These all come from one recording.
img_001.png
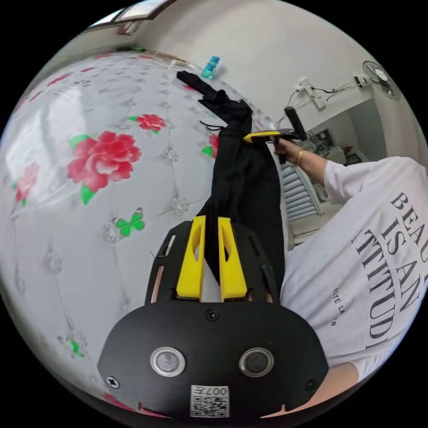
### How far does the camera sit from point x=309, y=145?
1734 mm

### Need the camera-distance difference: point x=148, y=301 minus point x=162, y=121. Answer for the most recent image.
-193 mm

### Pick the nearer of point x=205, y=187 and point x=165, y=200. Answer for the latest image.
point x=165, y=200

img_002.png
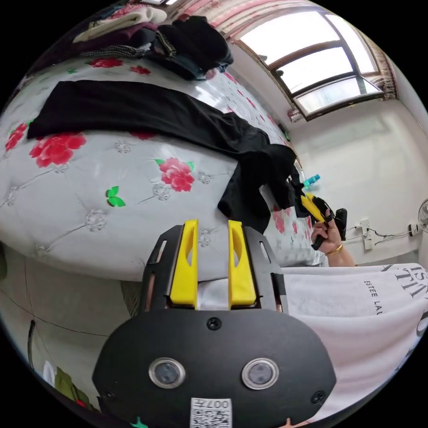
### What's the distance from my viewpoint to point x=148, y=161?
204 mm

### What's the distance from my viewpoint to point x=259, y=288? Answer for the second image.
63 mm

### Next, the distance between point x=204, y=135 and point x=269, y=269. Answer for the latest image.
344 mm

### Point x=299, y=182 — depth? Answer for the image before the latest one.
1122 mm

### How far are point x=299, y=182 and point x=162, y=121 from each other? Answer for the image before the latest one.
1359 mm

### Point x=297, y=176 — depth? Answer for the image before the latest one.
1083 mm

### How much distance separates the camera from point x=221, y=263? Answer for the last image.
249 mm

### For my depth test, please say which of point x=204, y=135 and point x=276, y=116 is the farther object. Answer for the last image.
point x=276, y=116

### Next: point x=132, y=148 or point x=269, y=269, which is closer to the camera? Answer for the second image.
point x=269, y=269

